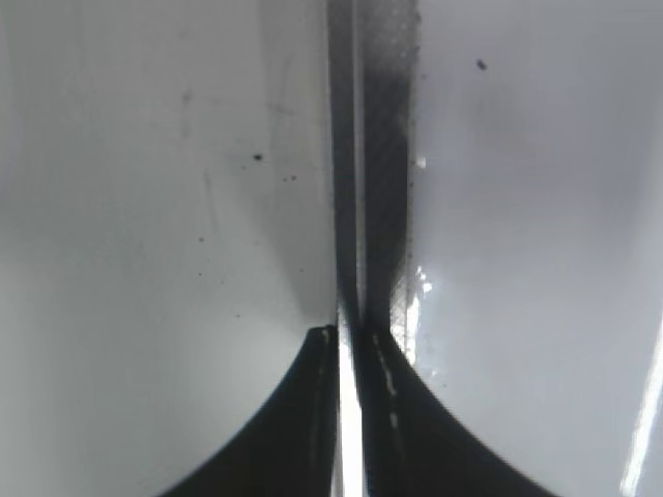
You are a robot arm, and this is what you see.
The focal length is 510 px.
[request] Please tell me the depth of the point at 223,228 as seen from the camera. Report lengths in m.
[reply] Its depth is about 0.119 m.
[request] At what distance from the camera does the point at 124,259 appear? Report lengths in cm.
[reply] 12.3 cm, roughly.
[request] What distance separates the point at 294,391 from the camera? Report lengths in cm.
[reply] Approximately 8.8 cm.
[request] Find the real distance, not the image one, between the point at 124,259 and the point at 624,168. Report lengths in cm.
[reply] They're about 11.5 cm apart.
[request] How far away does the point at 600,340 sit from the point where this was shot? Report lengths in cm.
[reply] Around 12.8 cm.
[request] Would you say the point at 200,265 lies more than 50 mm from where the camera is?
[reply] yes
